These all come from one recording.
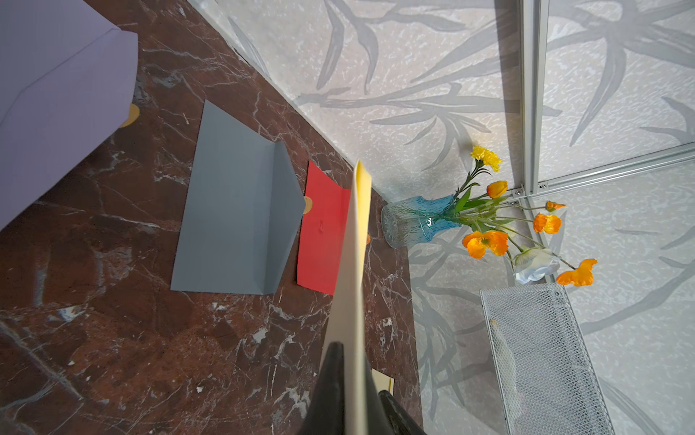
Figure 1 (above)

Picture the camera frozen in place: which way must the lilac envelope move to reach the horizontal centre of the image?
right
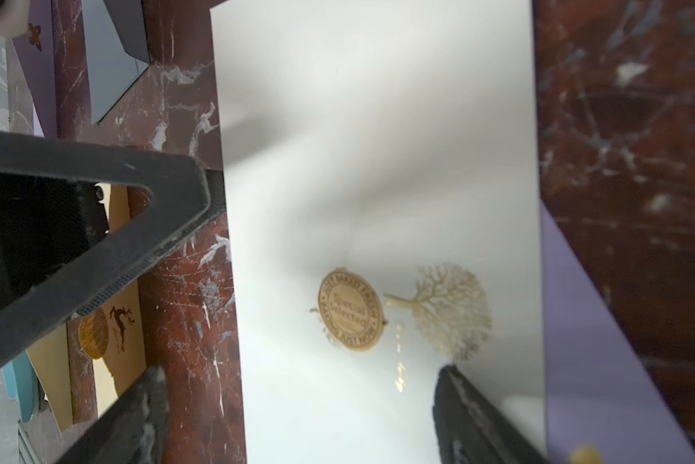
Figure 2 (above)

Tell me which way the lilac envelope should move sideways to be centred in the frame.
left
